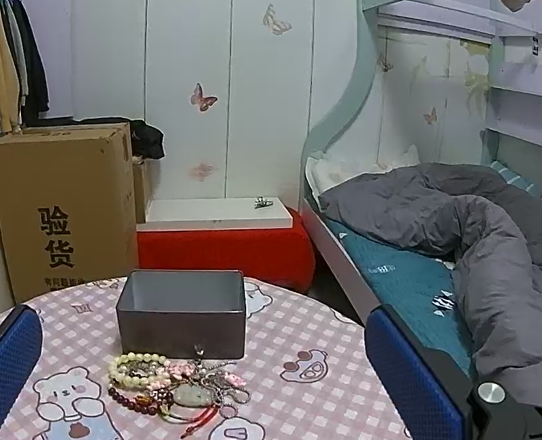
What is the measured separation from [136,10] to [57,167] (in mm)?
936

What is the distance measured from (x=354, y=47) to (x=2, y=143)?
1.612 m

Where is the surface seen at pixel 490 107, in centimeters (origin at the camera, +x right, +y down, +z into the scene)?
(131.9, -62.1, 205.9)

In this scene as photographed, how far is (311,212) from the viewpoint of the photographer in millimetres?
1877

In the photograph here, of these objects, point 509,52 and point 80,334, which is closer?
point 80,334

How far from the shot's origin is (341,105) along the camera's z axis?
6.258 feet

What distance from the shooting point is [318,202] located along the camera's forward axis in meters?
1.790

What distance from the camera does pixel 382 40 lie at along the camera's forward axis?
6.046 ft

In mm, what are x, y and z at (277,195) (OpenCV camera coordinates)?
(32, -124, 2036)

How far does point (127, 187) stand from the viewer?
134.3 cm

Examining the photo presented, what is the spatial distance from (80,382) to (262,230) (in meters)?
1.344

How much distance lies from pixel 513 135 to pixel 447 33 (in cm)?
64.2

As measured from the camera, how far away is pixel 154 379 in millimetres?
387

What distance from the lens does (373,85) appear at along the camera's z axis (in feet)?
6.292

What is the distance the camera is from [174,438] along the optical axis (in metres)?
0.329

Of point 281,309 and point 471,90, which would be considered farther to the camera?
point 471,90

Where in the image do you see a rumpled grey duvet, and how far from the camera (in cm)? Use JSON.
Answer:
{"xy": [530, 266], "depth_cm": 92.1}
